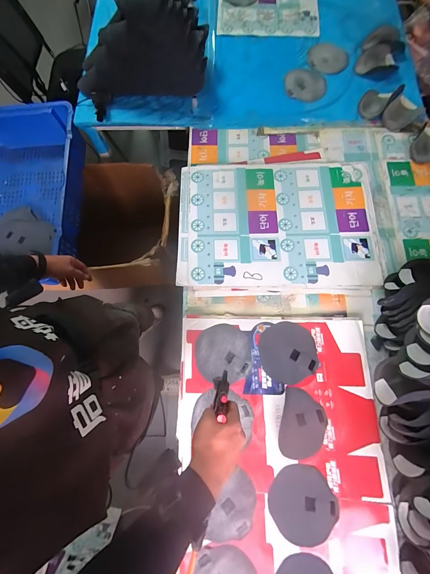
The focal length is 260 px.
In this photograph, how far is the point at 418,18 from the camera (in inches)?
41.95

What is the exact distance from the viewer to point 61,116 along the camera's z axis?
86.5 centimetres

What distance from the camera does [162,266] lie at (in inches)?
38.65

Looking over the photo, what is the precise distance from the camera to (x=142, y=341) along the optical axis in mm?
1462

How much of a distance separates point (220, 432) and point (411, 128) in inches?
43.35

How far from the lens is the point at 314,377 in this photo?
0.714 m

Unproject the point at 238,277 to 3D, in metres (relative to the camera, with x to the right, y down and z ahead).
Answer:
(0.059, -0.036, 0.745)

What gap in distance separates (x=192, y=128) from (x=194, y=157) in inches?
4.84

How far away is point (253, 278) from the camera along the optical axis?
29.48 inches

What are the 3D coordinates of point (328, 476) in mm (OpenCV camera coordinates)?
(254, 430, 681)

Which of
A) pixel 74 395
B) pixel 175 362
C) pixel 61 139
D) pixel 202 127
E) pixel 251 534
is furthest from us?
pixel 175 362

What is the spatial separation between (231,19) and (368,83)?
608mm

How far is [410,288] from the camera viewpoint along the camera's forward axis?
0.682 meters

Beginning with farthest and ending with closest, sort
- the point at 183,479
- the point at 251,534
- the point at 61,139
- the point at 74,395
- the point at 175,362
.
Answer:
1. the point at 175,362
2. the point at 61,139
3. the point at 251,534
4. the point at 183,479
5. the point at 74,395

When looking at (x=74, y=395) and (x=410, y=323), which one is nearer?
(x=74, y=395)

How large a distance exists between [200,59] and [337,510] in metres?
1.248

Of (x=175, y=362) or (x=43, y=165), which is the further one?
(x=175, y=362)

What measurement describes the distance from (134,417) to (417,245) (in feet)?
2.915

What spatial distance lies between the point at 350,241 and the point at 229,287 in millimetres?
383

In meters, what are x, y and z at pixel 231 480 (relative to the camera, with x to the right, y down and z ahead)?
(0.030, 0.445, 0.668)

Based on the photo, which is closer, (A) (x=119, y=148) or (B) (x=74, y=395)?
(B) (x=74, y=395)

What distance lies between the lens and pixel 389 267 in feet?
2.590

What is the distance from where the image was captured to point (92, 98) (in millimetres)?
842
